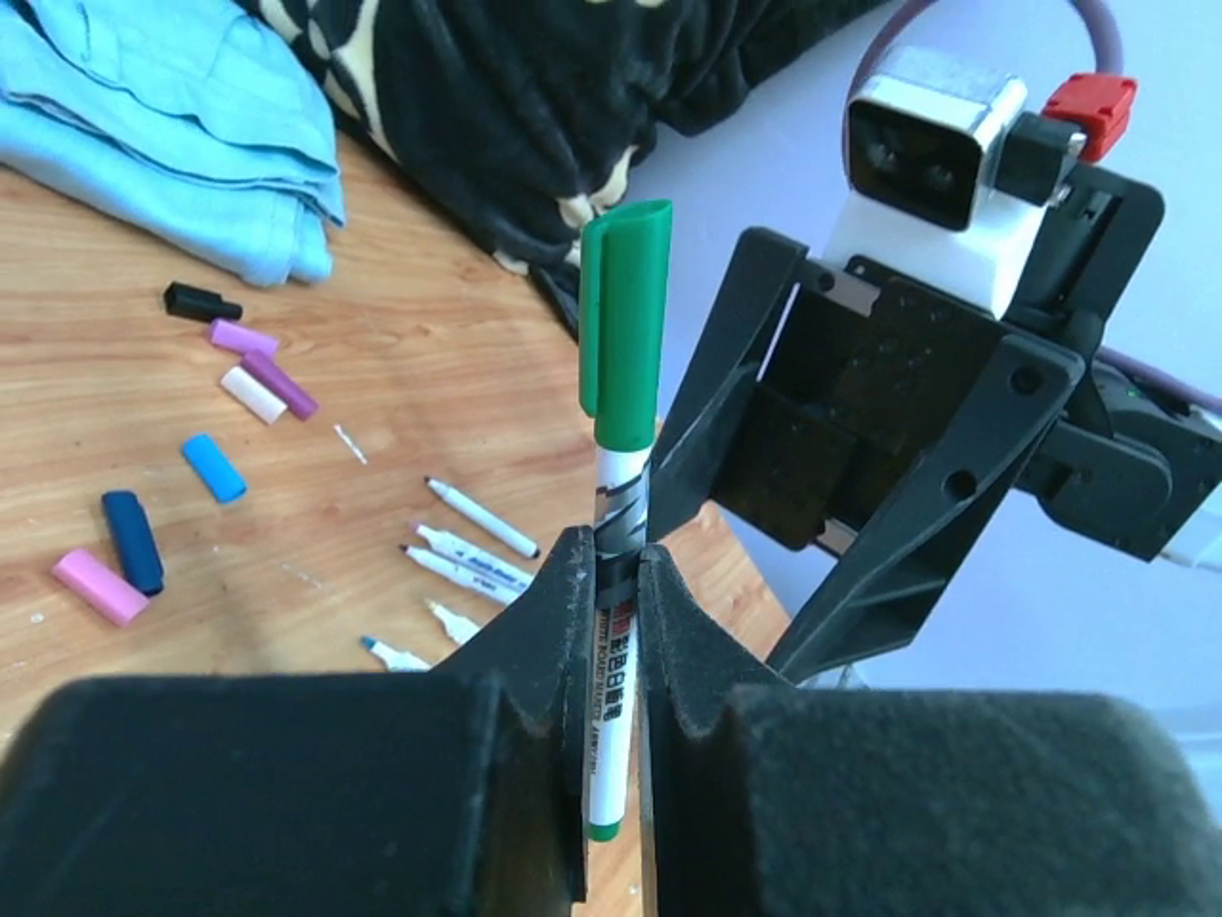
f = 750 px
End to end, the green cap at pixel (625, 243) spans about 1.6 inches.
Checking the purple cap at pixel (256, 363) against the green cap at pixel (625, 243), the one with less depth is the green cap.
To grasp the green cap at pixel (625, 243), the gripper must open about 0.5 inches.
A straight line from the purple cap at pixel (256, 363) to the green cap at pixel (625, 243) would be 12.3 inches long.
